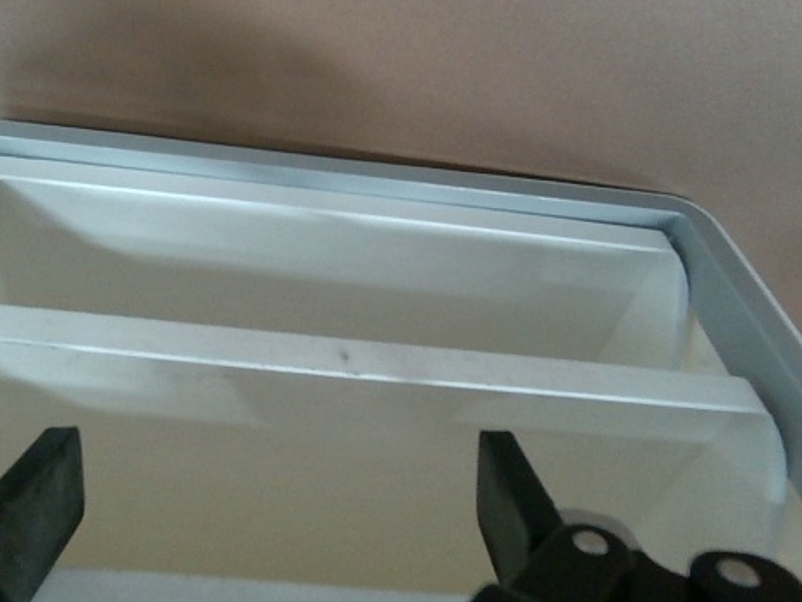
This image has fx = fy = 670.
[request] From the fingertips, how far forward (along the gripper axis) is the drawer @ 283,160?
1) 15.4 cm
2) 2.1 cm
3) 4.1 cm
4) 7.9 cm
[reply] 4)
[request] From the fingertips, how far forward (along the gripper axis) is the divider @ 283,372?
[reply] 1.3 cm
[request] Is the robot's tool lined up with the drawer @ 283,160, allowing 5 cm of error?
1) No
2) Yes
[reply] 1)
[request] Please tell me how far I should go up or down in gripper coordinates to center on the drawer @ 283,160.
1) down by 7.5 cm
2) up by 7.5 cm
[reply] 2)
